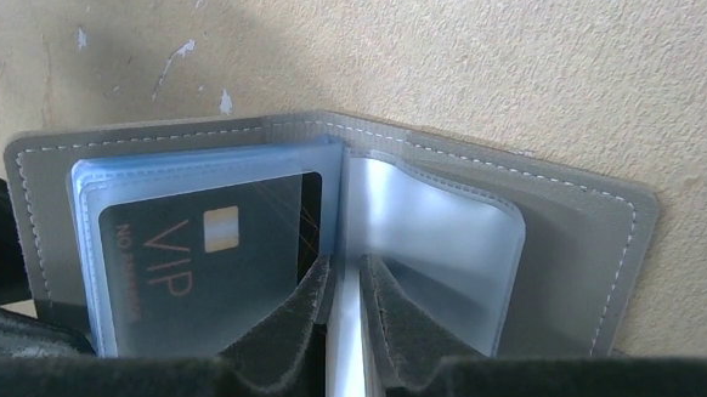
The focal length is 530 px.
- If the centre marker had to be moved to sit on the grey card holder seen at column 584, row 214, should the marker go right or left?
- right
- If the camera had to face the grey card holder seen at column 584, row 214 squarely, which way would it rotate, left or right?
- right
